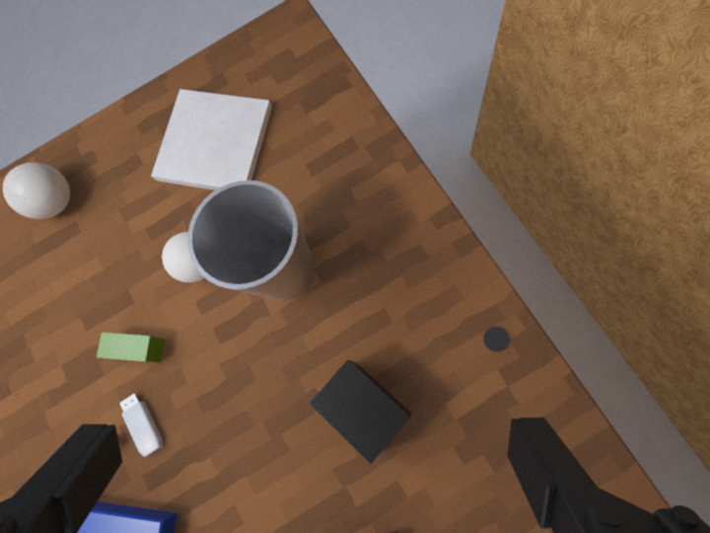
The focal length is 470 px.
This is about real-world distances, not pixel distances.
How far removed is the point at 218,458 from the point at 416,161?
299 mm

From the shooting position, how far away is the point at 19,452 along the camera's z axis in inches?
15.63

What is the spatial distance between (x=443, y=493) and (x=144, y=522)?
0.223 m

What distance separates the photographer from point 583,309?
1034 millimetres

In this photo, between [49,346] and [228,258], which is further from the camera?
[49,346]

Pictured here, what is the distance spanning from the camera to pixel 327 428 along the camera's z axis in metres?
0.370

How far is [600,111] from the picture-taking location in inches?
25.08

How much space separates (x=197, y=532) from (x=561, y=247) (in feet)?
2.821

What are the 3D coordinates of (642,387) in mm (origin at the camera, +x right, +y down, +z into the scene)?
(602, 253, 982)

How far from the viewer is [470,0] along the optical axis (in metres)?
1.262

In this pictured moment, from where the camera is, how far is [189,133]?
440 mm

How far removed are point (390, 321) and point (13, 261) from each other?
36.0cm

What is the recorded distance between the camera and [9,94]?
54.54 inches

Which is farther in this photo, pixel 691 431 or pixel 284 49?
pixel 691 431

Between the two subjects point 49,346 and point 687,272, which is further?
point 687,272

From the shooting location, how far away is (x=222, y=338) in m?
0.399

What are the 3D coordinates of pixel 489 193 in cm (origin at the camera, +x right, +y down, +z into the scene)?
(32.3, -17.4, 112.5)
